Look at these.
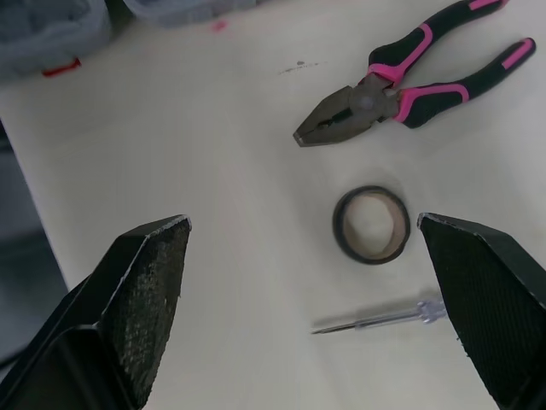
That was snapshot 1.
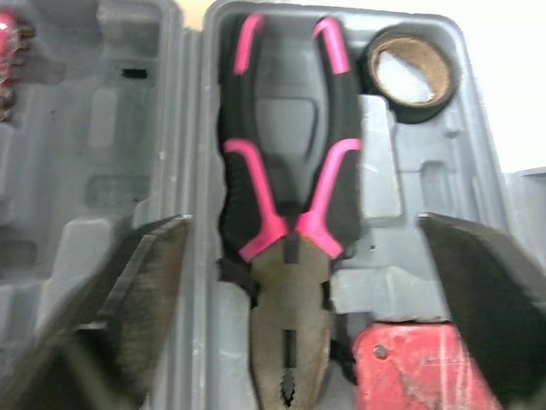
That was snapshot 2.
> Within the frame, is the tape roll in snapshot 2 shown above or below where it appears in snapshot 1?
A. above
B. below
A.
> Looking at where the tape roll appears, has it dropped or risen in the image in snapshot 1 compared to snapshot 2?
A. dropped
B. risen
A.
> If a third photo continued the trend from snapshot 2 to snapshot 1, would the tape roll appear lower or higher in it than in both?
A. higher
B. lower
B.
